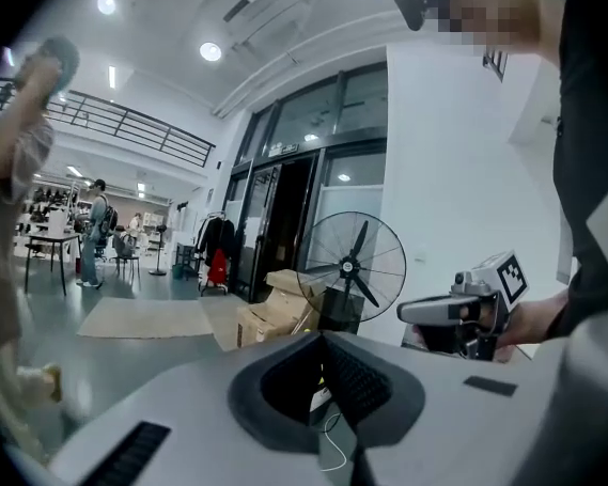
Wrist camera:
I need to know which of the spot at (322, 113) and the spot at (237, 121) is farther from the camera.
1. the spot at (237, 121)
2. the spot at (322, 113)
Answer: 1
How far is the spot at (338, 126) to the spot at (195, 329)?
1. 6 feet
2. 11 feet
Answer: 2
Tell me the depth offset from the spot at (195, 329) to the spot at (239, 264).
1. 1 foot
2. 4 feet
3. 2 feet
4. 9 feet
Answer: 2
Going by depth from the camera, is the spot at (232, 176) the nearer one relative to the spot at (338, 126)?
1. Yes
2. No
Answer: 2
